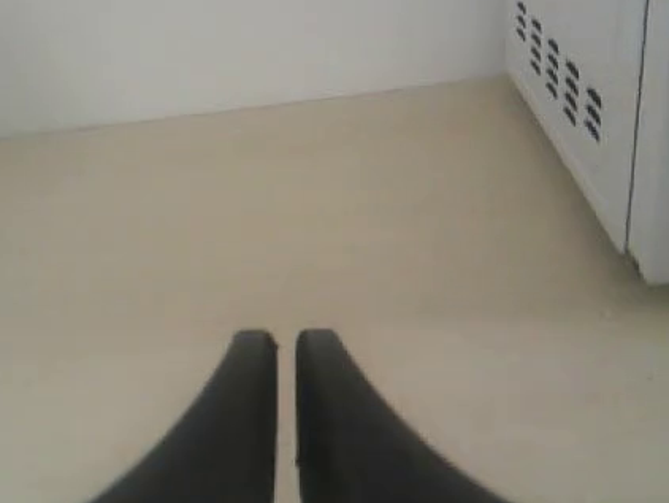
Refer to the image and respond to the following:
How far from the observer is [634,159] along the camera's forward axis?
1.235ft

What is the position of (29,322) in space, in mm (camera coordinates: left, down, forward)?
(173, 40, 437)

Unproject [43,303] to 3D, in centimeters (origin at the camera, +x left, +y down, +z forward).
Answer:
(16.9, 3.0, 44.9)

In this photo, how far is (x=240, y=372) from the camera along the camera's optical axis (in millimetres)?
104

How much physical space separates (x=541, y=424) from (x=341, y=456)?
274 millimetres

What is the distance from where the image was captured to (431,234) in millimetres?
461

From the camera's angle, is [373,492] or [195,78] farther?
[195,78]

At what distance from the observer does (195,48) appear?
0.61 metres

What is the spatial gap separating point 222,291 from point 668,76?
0.805ft

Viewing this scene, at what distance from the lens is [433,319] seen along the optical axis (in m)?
0.40

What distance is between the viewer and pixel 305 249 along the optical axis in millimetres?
461

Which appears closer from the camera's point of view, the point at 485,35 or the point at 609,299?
the point at 609,299

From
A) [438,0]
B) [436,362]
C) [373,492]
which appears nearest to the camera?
[373,492]

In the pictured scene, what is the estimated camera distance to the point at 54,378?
39.4cm

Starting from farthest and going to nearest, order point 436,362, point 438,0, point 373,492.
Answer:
point 438,0
point 436,362
point 373,492

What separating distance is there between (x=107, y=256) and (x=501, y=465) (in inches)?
10.85

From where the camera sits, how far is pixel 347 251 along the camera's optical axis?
454 mm

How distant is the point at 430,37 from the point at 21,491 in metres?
0.43

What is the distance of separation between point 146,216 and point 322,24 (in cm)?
21.0

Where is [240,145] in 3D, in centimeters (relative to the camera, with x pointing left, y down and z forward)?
(7.2, -8.1, 58.9)

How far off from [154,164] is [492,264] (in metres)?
0.28

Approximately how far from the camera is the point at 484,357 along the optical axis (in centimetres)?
37.2
